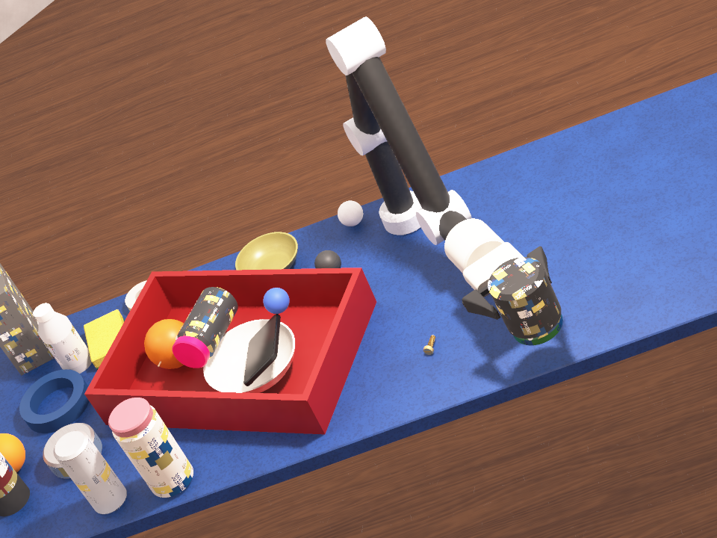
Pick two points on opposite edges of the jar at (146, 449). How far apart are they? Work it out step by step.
Real span ~ 6.5 cm
Edge pixels: (131, 460), (170, 434)
Apparent span = sqrt((170 - 131)**2 + (460 - 434)**2) = 47 px
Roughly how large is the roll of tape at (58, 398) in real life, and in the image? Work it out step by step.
Real span ~ 11.0 cm
Edge pixels: (26, 423), (83, 380)
Apparent span = sqrt((83 - 26)**2 + (423 - 380)**2) = 71 px
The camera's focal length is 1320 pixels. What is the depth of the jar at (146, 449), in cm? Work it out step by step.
Depth = focal length * real span / apparent span = 1320 * 6.5 / 47 = 182.6 cm
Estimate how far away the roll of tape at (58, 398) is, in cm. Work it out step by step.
Depth = focal length * real span / apparent span = 1320 * 11.0 / 71 = 204.5 cm
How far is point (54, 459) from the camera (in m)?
1.968
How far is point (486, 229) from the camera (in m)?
1.855
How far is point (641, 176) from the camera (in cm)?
205.2
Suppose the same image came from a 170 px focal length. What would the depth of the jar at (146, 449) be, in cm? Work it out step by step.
Depth = focal length * real span / apparent span = 170 * 6.5 / 47 = 23.5 cm
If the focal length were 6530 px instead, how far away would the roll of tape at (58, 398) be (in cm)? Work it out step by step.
Depth = focal length * real span / apparent span = 6530 * 11.0 / 71 = 1011.7 cm
